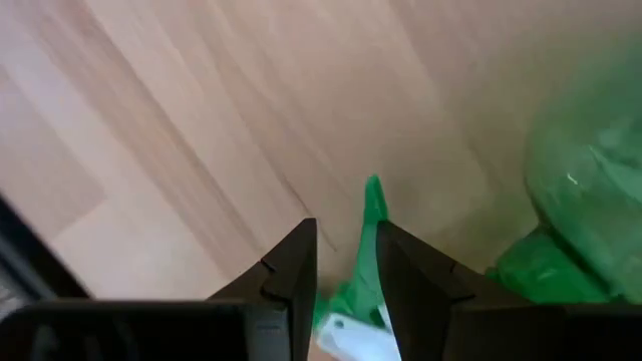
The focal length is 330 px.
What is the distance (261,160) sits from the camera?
0.425 ft

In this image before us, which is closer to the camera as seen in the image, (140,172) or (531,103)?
(531,103)

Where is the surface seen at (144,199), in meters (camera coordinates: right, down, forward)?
(-0.075, 0.008, 0.139)

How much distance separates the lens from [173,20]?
11.9 centimetres

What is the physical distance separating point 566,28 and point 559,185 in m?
0.053

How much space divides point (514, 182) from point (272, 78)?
0.323ft

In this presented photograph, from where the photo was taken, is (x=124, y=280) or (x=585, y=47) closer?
(x=585, y=47)

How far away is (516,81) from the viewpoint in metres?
0.113

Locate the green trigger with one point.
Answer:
(373,217)

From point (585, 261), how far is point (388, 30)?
0.355 ft

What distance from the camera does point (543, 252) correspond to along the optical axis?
120 millimetres

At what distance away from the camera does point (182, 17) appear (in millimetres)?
118

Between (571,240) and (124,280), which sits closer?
(571,240)

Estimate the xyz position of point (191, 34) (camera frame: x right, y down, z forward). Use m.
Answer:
(-0.047, -0.054, 0.119)

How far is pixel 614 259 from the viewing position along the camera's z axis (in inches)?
4.44

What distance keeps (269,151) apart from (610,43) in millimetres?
123

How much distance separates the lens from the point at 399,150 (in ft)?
0.403

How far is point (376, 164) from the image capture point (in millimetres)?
125
